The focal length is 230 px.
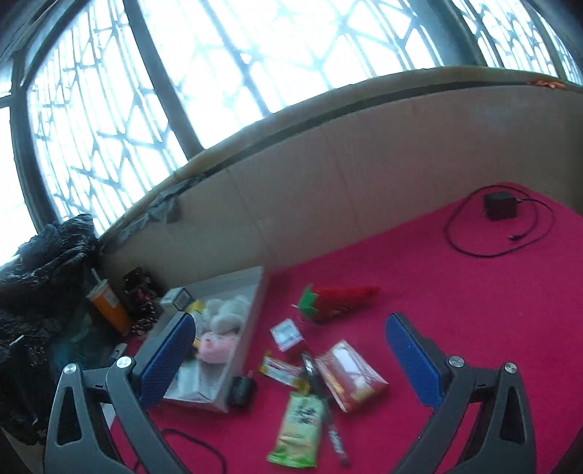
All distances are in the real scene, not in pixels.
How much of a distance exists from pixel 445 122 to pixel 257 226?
1.526ft

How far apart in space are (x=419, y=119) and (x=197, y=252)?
22.39 inches

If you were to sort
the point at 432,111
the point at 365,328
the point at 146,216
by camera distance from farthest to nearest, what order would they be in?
the point at 146,216
the point at 432,111
the point at 365,328

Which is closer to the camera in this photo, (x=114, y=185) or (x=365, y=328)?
(x=365, y=328)

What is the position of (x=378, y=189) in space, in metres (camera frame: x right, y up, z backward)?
(0.174, 0.095, -0.424)

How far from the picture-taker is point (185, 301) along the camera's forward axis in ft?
1.372

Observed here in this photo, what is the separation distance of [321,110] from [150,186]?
0.608 m

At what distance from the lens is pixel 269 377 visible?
0.266 m

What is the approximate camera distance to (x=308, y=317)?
308mm

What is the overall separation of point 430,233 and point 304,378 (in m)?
0.338

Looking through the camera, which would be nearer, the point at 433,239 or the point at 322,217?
the point at 433,239

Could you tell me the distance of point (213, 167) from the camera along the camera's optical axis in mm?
453

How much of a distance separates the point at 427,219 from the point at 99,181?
1.105m

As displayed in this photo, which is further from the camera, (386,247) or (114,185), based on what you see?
(114,185)

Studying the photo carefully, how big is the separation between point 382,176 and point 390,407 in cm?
39.0

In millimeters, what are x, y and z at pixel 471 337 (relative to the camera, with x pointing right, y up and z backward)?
(206, -111, -180)

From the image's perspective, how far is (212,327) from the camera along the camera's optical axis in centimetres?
31.3

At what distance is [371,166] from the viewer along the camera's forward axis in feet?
1.336

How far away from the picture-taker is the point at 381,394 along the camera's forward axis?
0.183 metres

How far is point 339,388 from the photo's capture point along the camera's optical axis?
0.635 ft

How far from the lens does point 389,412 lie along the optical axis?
0.527 feet

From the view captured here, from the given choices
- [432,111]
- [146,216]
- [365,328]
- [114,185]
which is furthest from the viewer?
[114,185]

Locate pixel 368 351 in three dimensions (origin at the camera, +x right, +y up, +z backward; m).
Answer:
(0.094, -0.139, -0.243)
